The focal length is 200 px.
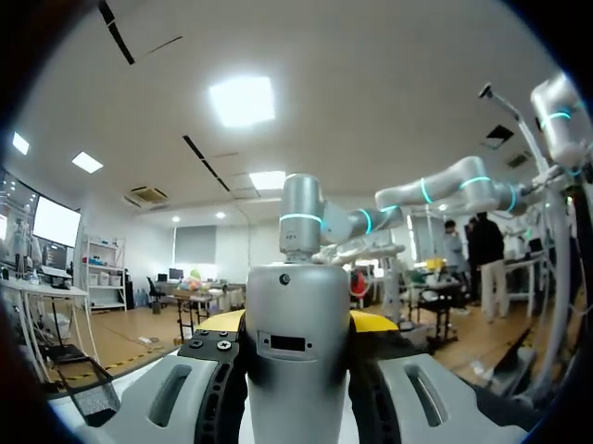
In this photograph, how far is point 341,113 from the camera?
6.255 ft

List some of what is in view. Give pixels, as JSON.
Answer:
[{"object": "probe", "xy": [297, 357]}]

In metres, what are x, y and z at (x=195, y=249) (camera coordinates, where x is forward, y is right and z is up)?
(5.054, -3.053, -0.587)

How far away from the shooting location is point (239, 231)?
526.9 cm

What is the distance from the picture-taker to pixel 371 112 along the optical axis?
1867 millimetres

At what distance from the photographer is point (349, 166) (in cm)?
308.7

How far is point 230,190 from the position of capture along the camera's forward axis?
361.3 centimetres

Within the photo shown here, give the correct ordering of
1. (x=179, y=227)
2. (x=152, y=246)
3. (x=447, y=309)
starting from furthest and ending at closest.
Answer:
(x=179, y=227) > (x=152, y=246) > (x=447, y=309)

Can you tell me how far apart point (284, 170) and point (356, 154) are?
3.844 ft

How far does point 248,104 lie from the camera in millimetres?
1619

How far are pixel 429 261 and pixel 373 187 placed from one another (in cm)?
234.9

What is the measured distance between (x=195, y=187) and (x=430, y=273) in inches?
212.68

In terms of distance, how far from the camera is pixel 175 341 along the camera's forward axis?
6.064 feet

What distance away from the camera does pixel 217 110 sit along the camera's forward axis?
5.522 ft

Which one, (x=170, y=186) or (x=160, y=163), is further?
(x=170, y=186)

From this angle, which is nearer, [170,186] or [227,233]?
[170,186]

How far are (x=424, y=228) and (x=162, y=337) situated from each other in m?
5.93

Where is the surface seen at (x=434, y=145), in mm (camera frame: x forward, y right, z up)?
(2308, 2038, 1281)
